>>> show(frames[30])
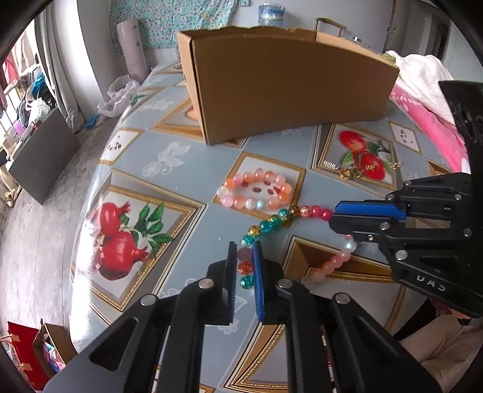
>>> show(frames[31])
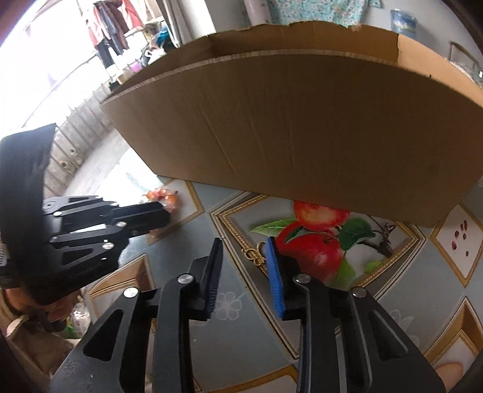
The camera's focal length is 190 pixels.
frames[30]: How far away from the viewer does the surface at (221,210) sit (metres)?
0.163 meters
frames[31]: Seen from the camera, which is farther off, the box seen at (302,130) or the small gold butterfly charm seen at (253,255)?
the small gold butterfly charm
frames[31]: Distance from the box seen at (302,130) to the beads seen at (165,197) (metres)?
0.160 meters
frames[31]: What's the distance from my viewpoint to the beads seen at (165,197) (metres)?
0.189 meters
